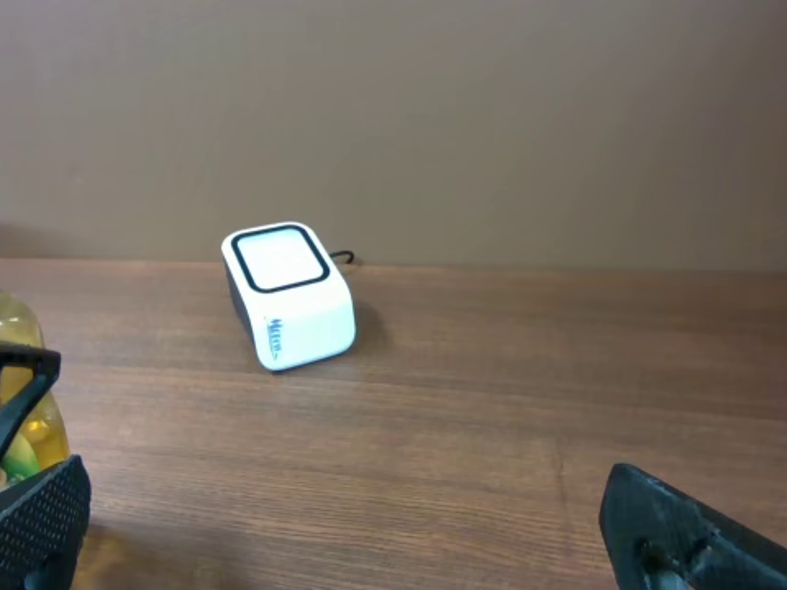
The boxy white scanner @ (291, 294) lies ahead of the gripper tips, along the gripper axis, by 32.9 cm.
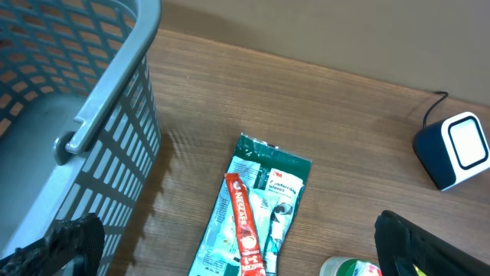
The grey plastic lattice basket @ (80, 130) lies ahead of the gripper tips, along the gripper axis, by 7.3 cm.
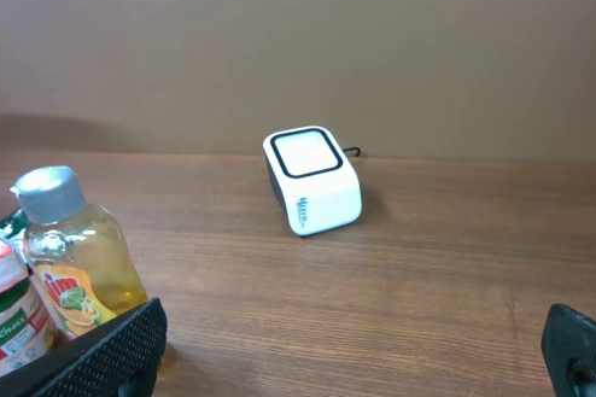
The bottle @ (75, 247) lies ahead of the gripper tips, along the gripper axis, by 13.0 cm.
